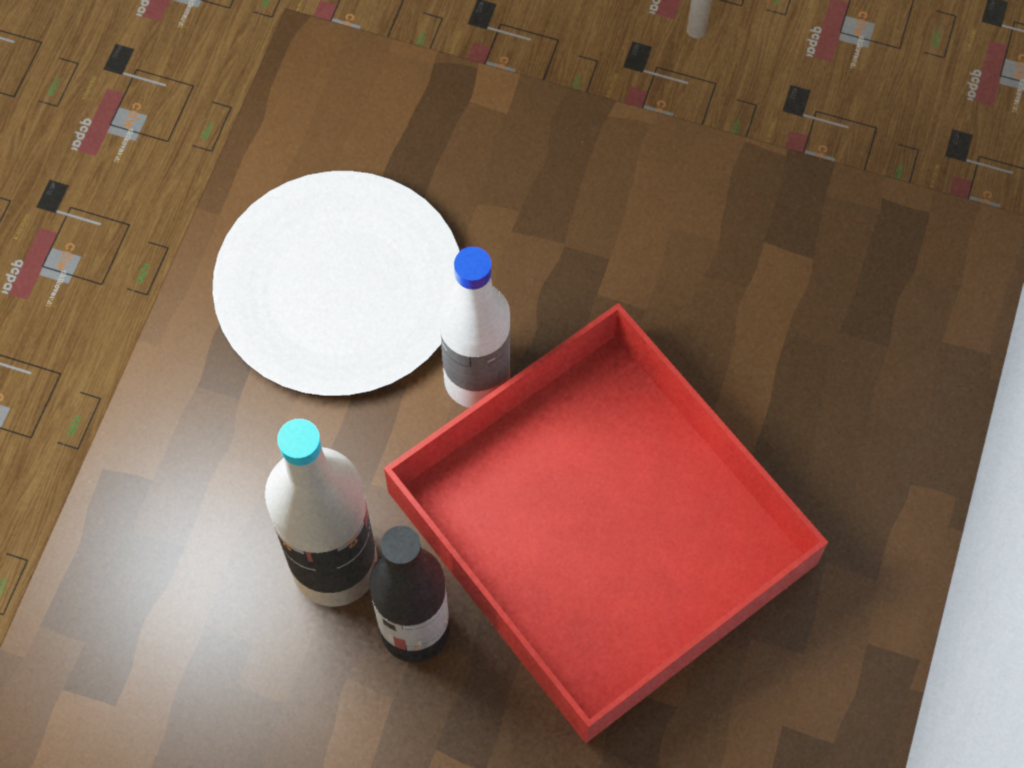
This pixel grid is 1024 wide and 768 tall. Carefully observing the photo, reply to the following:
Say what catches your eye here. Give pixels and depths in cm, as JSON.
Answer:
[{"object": "plate", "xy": [335, 282], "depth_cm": 172.5}]

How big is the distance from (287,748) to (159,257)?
1.091 meters

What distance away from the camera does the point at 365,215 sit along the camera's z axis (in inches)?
68.79

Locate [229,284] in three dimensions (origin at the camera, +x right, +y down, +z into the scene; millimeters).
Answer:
(-261, -92, 1707)

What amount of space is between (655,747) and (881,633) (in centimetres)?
22.1

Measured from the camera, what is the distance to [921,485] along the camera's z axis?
5.413 ft

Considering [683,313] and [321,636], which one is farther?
[683,313]

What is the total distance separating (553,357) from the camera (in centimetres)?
163.9

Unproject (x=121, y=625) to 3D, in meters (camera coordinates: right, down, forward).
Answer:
(-0.337, 0.209, 1.599)

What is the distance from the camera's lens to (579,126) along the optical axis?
1.796 m

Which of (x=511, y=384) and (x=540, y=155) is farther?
(x=540, y=155)

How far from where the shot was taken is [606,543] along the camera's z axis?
5.331 feet

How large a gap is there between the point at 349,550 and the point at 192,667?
0.664ft

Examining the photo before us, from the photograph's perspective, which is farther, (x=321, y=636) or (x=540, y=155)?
(x=540, y=155)

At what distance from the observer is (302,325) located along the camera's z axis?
1.707 meters

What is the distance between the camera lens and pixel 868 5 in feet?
8.712

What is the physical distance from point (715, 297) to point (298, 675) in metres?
0.517

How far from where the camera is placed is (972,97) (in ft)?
8.513
